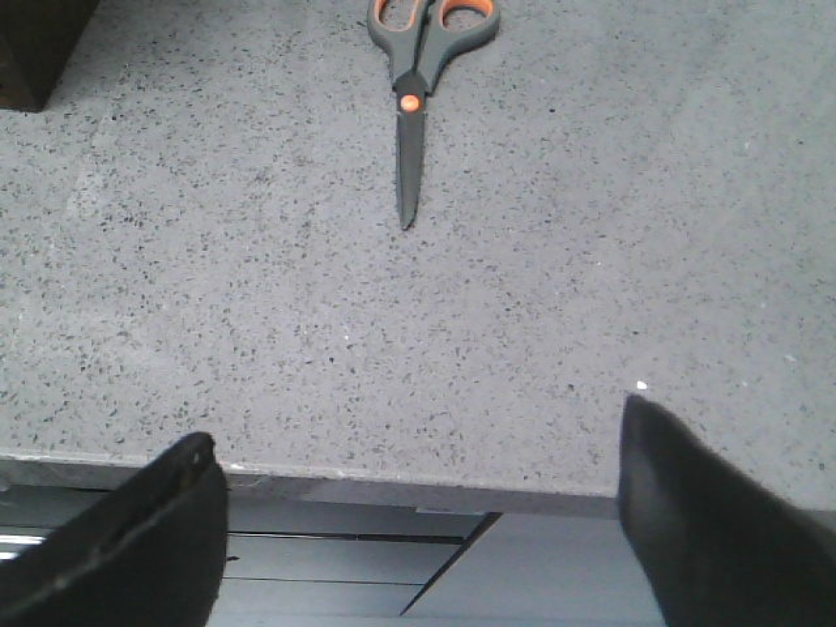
Question: What is the depth gap between the gripper fingertips and the scissors located at [419, 48], along the approach direction only? A rough figure will do. Spell it out.
Answer: thirty centimetres

Question: In the gripper's own coordinates, how far up or down is the scissors located at [419, 48] from its approach axis? A rough figure will do. Spell it out.
Answer: up seven centimetres

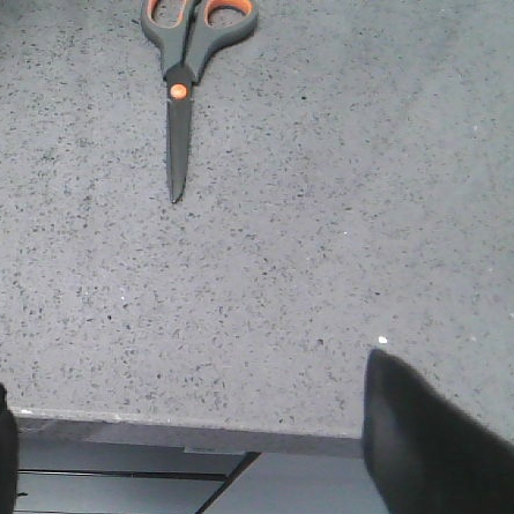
Question: What is the depth gap between the gripper fingertips and the scissors located at [187, 43], along the approach direction only? A rough figure will do. Spell it out.
Answer: thirty-one centimetres

Question: In the gripper's own coordinates, how far up or down is the scissors located at [187, 43] from its approach axis? A rough figure will do. Spell it out.
Answer: up seven centimetres

